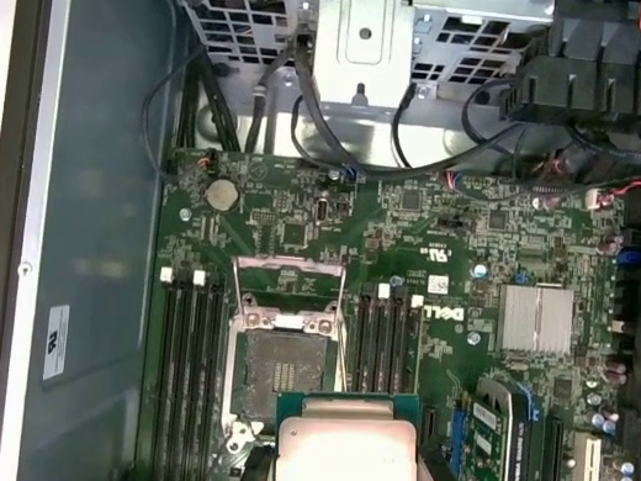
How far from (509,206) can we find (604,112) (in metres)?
0.085

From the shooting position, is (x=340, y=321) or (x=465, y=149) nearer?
(x=340, y=321)

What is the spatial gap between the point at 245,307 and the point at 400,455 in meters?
0.178

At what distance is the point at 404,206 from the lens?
1.062 feet

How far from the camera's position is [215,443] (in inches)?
12.14

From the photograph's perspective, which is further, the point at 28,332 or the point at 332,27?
the point at 332,27

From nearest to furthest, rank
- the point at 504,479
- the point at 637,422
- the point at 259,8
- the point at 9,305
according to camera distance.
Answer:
the point at 9,305 < the point at 504,479 < the point at 259,8 < the point at 637,422

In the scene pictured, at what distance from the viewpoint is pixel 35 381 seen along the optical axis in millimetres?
188

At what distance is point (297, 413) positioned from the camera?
0.503 ft

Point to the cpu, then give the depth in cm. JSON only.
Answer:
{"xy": [340, 470], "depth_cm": 14.5}

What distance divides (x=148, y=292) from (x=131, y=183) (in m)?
0.077

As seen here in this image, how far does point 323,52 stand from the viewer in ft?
0.808

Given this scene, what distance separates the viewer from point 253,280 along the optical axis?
0.318 m

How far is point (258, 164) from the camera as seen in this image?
0.325m

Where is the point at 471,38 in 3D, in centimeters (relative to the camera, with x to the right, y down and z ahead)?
(8.5, -11.3, 27.8)

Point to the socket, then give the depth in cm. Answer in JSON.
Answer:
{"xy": [285, 359], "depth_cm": 31.1}

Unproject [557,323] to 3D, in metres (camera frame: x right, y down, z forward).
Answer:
(0.151, 0.053, 0.308)

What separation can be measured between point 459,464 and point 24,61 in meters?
0.307

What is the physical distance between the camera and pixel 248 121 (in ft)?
1.130
